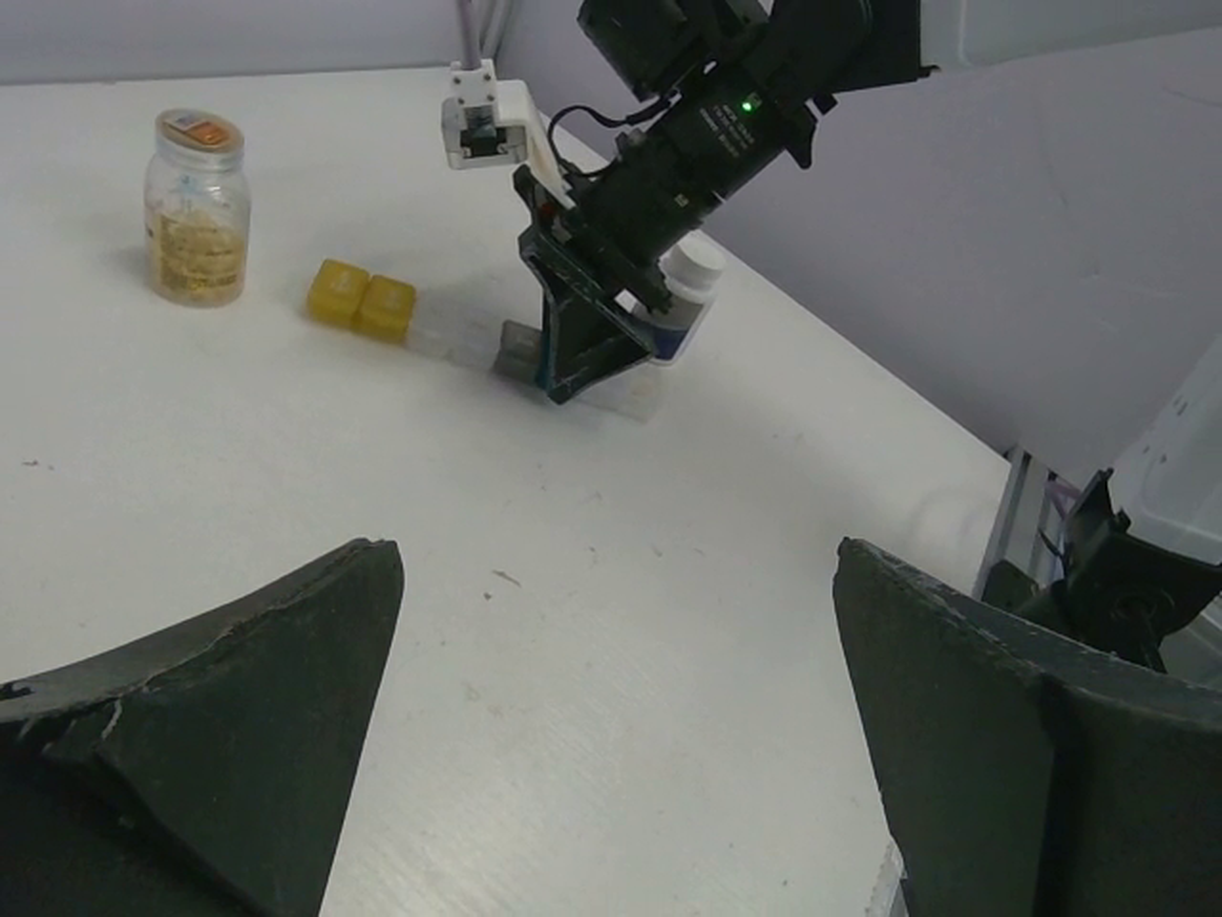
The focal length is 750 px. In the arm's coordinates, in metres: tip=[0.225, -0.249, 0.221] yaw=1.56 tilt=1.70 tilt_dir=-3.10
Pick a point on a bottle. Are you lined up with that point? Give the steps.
Bottle: pixel (197, 191)
Spot straight below the gripper: (405, 884)
Gap right in the image: about -0.185 m
Gap up in the image: about 0.272 m
Image right, in the arm's axes = (cos(yaw), sin(yaw)) = (cos(1.56), sin(1.56)) = (0.011, 1.000)
Image up, in the arm's axes = (-sin(yaw), cos(yaw)) = (-1.000, 0.011)
Move = gap right * image right + gap up * image up = -0.185 * (0.011, 1.000) + 0.272 * (-1.000, 0.011) = (-0.274, -0.182) m
Target = tip + move = (0.225, -0.249) + (-0.274, -0.182) = (-0.049, -0.431) m
Length of the move = sqrt((-0.274)^2 + (-0.182)^2) = 0.329 m
Lined up (within 0.02 m)? 0.329 >= 0.02, so no
